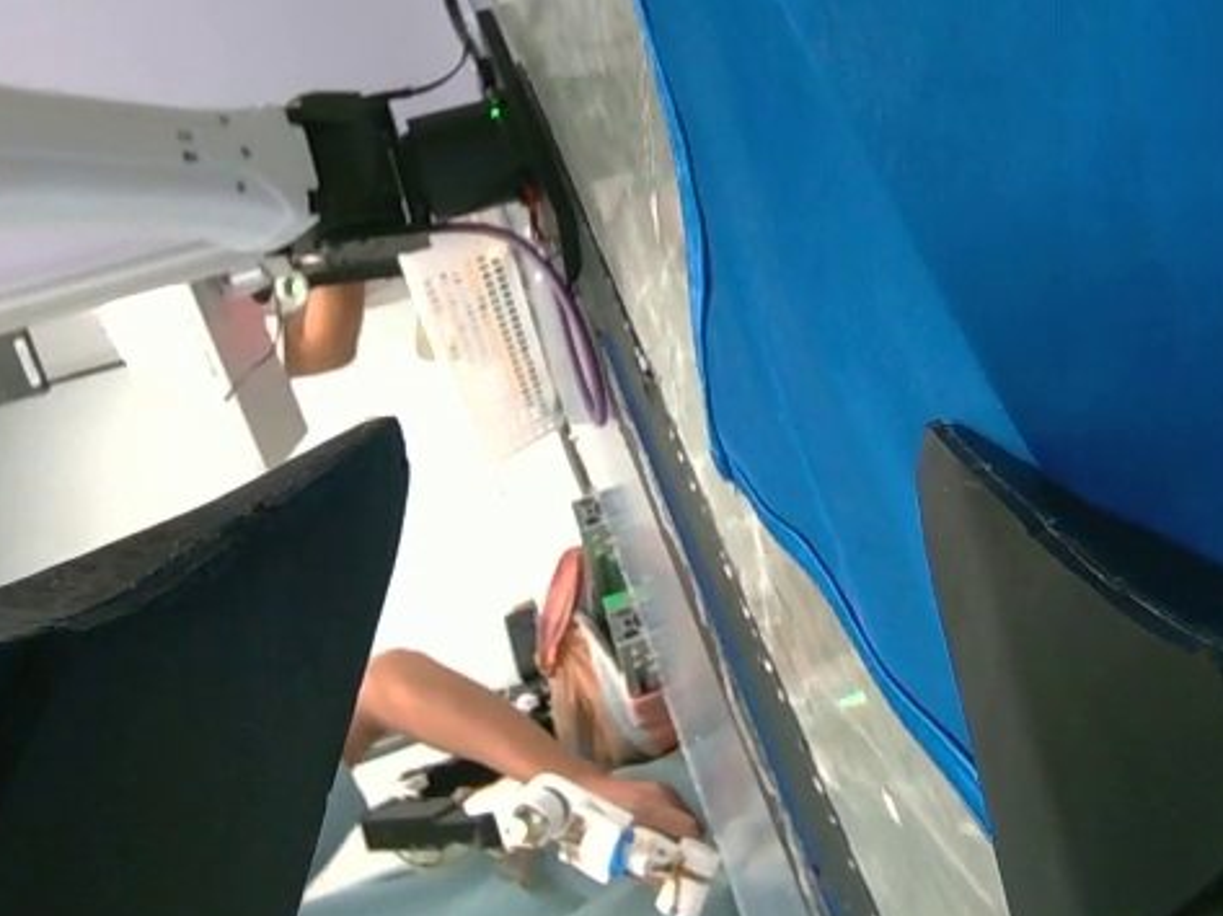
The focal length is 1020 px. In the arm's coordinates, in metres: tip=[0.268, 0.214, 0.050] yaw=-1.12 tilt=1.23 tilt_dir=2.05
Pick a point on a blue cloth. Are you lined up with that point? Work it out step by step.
Blue cloth: at (1074, 27)
Spot straight below the gripper: (899, 373)
Offset right in the image ≈ 0.012 m
Offset up in the image ≈ 0.072 m
Image right, in the arm's axes = (cos(yaw), sin(yaw)) = (cos(-1.12), sin(-1.12)) = (0.436, -0.900)
Image up, in the arm's axes = (-sin(yaw), cos(yaw)) = (0.900, 0.436)
Move = offset right · image right + offset up · image up = 0.012 · (0.436, -0.900) + 0.072 · (0.900, 0.436) = (0.070, 0.021) m
New position = tip + move = (0.268, 0.214) + (0.070, 0.021) = (0.338, 0.235) m
Length of the move = √(0.070² + 0.021²) = 0.073 m
Lined up (within 0.02 m)? 0.073 ≥ 0.02, so no
